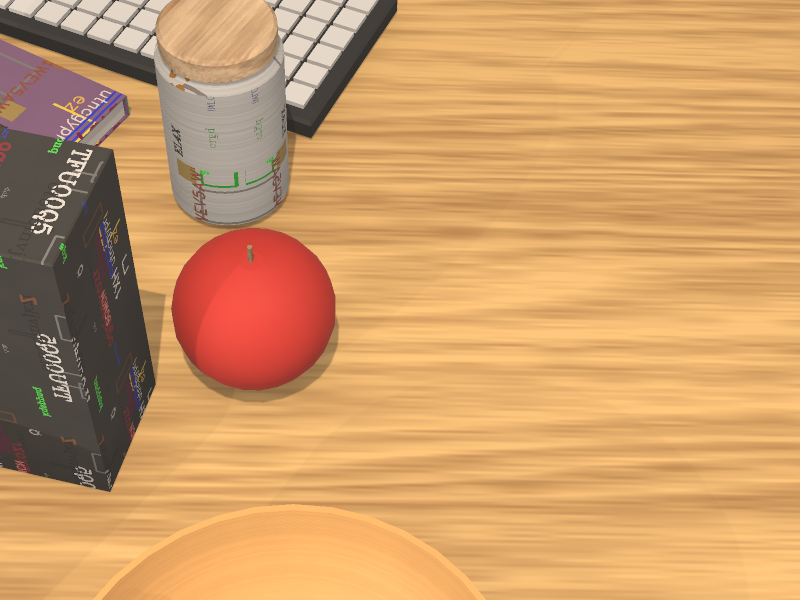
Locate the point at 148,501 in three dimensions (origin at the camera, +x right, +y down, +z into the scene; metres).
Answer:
(-0.122, 0.098, 0.656)

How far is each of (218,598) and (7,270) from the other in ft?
0.587

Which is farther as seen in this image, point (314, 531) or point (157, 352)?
point (157, 352)

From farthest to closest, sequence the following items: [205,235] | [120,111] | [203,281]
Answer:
[120,111]
[205,235]
[203,281]

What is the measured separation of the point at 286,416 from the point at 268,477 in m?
0.037

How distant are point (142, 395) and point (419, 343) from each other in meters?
0.148

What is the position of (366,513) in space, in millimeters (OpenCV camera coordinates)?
(-16, 104, 656)

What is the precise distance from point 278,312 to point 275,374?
3.4 cm

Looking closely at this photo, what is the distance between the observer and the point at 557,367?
71.5cm

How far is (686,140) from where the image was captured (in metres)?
0.824

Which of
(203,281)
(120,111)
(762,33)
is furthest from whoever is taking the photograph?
(762,33)

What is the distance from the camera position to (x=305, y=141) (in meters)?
0.811

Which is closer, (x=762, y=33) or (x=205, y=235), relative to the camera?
(x=205, y=235)

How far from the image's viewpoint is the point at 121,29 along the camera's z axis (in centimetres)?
84.5

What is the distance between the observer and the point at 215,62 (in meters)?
0.670

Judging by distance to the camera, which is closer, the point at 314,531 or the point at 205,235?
the point at 314,531

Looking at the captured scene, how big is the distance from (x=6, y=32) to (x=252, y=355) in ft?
1.101

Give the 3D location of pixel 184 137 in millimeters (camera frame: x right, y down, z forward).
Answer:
(-114, -86, 713)

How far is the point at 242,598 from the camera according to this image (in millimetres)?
609

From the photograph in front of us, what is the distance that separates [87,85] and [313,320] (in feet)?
0.828

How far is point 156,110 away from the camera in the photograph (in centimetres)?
82.3

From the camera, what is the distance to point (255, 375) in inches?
25.91

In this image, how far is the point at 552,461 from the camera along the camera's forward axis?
678 millimetres
